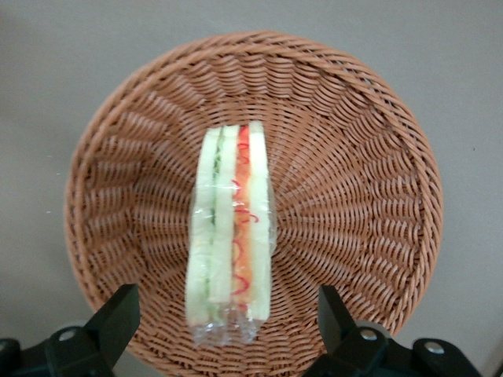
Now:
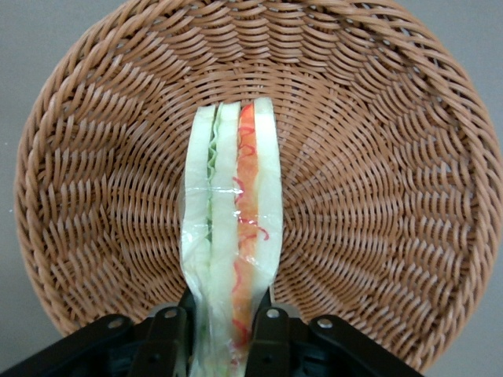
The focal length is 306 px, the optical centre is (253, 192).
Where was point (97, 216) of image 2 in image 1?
[124, 216]
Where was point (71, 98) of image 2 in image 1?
[116, 123]
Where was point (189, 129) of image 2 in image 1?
[201, 146]
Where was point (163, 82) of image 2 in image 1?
[183, 110]
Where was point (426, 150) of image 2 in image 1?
[387, 167]
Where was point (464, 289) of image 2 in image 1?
[416, 274]
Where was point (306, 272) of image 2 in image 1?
[295, 264]
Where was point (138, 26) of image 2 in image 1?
[171, 71]
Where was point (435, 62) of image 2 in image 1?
[389, 103]
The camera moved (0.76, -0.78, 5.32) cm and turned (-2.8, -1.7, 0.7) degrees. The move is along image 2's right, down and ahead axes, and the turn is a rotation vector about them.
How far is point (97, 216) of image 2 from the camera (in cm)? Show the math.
Match in image 1: (124, 216)
Lens distortion: small
Without the rotation = (124, 216) rotated by (2.8, 1.7, -0.7) degrees = (135, 202)
Parallax in x = 135 - 97 = 38 px
Pixels from centre = 135 - 253 = -118 px
Depth = (focal length × move right - pixels from centre × move ahead) / parallax = (306 × 0.76 - (-118) × 5.32) / 38 = (232.56 - (-627.76)) / 38 = 860.32 / 38 = 22.6 cm
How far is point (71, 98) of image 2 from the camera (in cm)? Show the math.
Match in image 1: (116, 123)
Lens distortion: small
Without the rotation = (116, 123) rotated by (2.8, 1.7, -0.7) degrees = (124, 110)
Parallax in x = 124 - 71 = 53 px
Pixels from centre = 124 - 253 = -129 px
Depth = (focal length × move right - pixels from centre × move ahead) / parallax = (306 × 0.76 - (-129) × 5.32) / 53 = (232.56 - (-686.28)) / 53 = 918.84 / 53 = 17.3 cm
